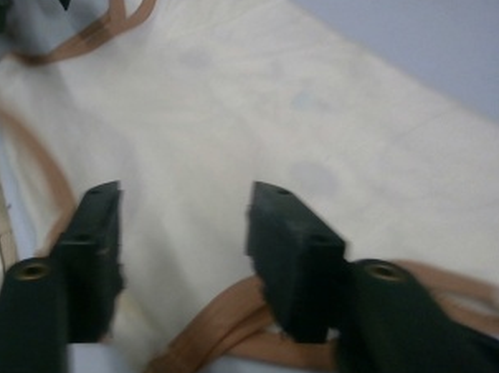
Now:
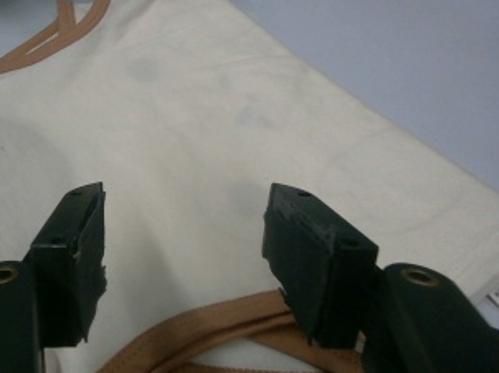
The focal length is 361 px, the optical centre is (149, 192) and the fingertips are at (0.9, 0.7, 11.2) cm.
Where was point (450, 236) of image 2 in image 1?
out of view
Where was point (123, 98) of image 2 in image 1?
[178, 83]
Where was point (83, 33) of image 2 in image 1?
[135, 24]
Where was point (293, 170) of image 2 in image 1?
[354, 150]
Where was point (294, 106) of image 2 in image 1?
[351, 89]
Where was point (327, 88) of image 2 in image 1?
[384, 72]
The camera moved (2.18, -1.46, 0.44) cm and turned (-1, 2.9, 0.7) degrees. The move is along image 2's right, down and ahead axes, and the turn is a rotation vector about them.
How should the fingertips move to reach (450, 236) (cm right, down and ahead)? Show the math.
Match in image 1: out of view, so can't triangulate
Estimated depth: about 15.7 cm
Right of the camera = (x - centre x) * depth / focal length = (450 - 149) * 15.7 / 361 = 13.1 cm
Down from the camera = (y - centre y) * depth / focal length = (236 - 192) * 15.7 / 361 = 1.9 cm
From the fingertips = (right, down, depth) - fingertips = (13.1, 1.9, 15.7) - (0.9, 0.7, 11.2) = (12.2, 1.2, 4.5) cm
Would closing now pinch that exact spot? no
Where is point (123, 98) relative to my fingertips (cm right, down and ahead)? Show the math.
Match in image 1: (178, 83)
Lens distortion: small
With the camera's turn undone = (178, 83) rotated by (1, -2.9, -0.7) degrees = (158, 76)
Shift in x = 158 - 123 = 35 px
Pixels from centre = 158 - 149 = 9 px
Depth = (focal length * move right - pixels from centre * move ahead) / shift = (361 * 2.18 - 9 * 0.44) / 35 = (786.98 - 3.96) / 35 = 783.02 / 35 = 22.4 cm
Right of the camera = (x - centre x) * depth / focal length = (123 - 149) * 22.4 / 361 = -1.6 cm
Down from the camera = (y - centre y) * depth / focal length = (98 - 192) * 22.4 / 361 = -5.8 cm
From the fingertips = (right, down, depth) - fingertips = (-1.6, -5.8, 22.4) - (0.9, 0.7, 11.2) = (-2.5, -6.5, 11.2) cm
Would closing now pinch that exact spot? no
